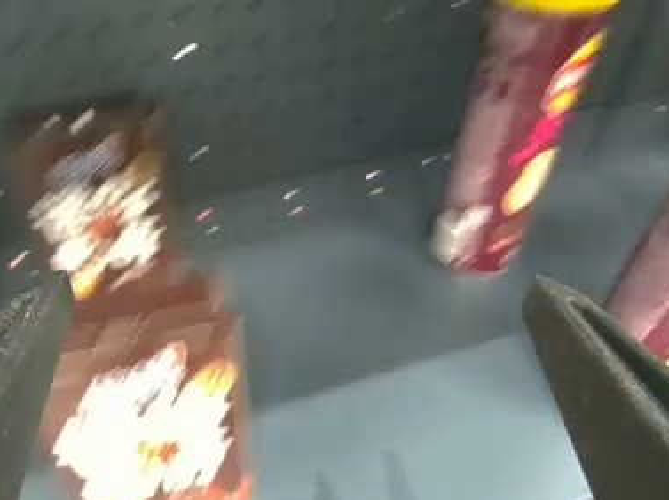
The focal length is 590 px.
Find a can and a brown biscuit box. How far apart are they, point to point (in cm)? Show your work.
Can: pixel (545, 34), depth ≈ 32.6 cm
Brown biscuit box: pixel (142, 433), depth ≈ 26.1 cm
Offset across the image ≈ 30.0 cm
Depth offset = 32.6 - 26.1 = 6.5 cm
Total distance = √(offset across the image² + depth offset²) = √(30.0² + 6.5²) = 30.7 cm
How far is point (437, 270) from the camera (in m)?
0.466
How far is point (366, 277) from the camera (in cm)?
46.3
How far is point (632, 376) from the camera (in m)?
0.091
